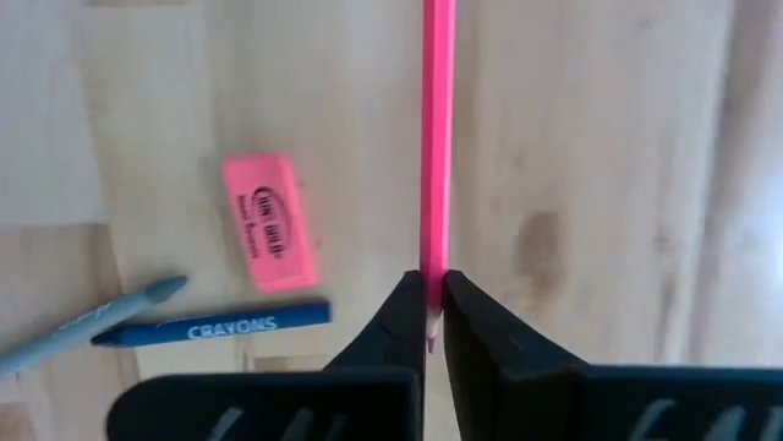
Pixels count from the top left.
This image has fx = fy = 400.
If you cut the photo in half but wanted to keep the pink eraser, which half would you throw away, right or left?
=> right
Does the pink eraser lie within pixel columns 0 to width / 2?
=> yes
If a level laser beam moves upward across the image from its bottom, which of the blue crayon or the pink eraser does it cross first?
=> the blue crayon
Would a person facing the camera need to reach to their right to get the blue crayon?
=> yes
